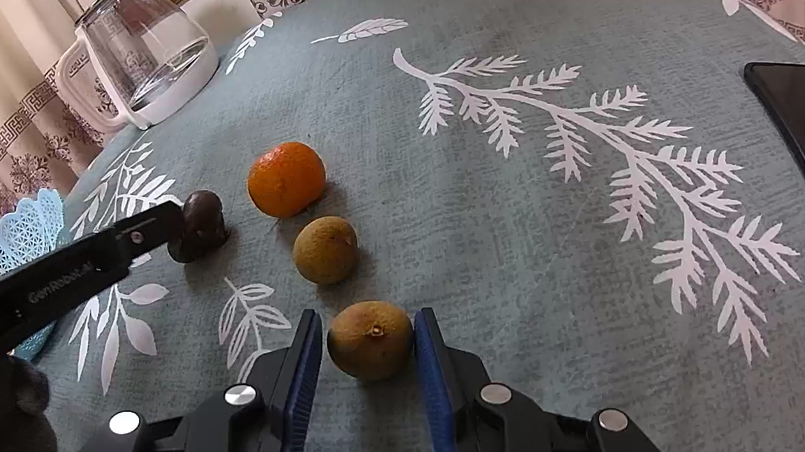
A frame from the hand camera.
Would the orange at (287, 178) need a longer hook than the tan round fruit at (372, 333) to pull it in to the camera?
yes
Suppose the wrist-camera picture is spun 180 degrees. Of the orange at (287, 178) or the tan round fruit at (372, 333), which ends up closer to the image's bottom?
the orange
